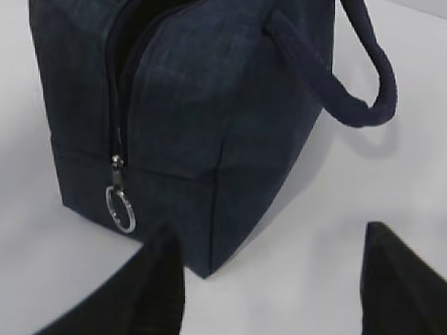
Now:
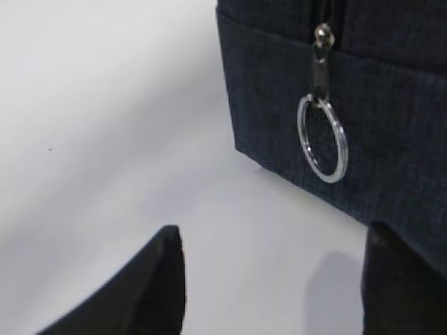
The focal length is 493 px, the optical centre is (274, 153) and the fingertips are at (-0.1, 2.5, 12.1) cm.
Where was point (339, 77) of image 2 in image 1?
[128, 178]
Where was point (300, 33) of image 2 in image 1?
[103, 157]
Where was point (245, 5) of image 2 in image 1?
[69, 140]
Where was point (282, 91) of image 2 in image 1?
[94, 182]
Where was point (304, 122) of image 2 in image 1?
[110, 200]
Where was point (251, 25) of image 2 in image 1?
[73, 150]
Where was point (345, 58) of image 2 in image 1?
[130, 170]
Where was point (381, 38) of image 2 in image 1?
[150, 163]
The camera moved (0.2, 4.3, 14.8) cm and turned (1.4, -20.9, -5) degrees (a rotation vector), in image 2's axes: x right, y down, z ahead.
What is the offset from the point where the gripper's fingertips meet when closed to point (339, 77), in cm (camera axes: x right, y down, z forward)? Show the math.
Match in image 1: (128, 178)
Lens distortion: small
Without the rotation = (128, 178) rotated by (-1.4, 20.9, 5) degrees = (310, 184)
Parallax in y = 184 - 77 = 107 px
Pixels from centre = 184 - 153 = 31 px
Depth = (focal length × move down - pixels from centre × move ahead) / parallax = (493 × 4.3 - 31 × 14.8) / 107 = (2119.9 - 458.8) / 107 = 1661.1 / 107 = 15.5 cm
Right of the camera = (x - centre x) × depth / focal length = (339 - 274) × 15.5 / 493 = 2.0 cm
Down from the camera = (y - centre y) × depth / focal length = (77 - 153) × 15.5 / 493 = -2.4 cm
From the fingertips = (right, down, depth) - fingertips = (2.0, -2.4, 15.5) - (-0.1, 2.5, 12.1) = (2.1, -4.9, 3.4) cm
Is that point where the fingertips would close? no
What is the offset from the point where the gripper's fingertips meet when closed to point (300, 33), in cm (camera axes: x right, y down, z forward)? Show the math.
Match in image 1: (103, 157)
Lens distortion: small
Without the rotation = (103, 157) rotated by (-1.4, 20.9, 5) degrees = (289, 162)
Parallax in y = 162 - 33 = 129 px
Pixels from centre = 162 - 153 = 9 px
Depth = (focal length × move down - pixels from centre × move ahead) / parallax = (493 × 4.3 - 9 × 14.8) / 129 = (2119.9 - 133.2) / 129 = 1986.7 / 129 = 15.4 cm
Right of the camera = (x - centre x) × depth / focal length = (300 - 274) × 15.4 / 493 = 0.8 cm
Down from the camera = (y - centre y) × depth / focal length = (33 - 153) × 15.4 / 493 = -3.7 cm
From the fingertips = (right, down, depth) - fingertips = (0.8, -3.7, 15.4) - (-0.1, 2.5, 12.1) = (0.9, -6.2, 3.3) cm
Is that point where the fingertips would close? no
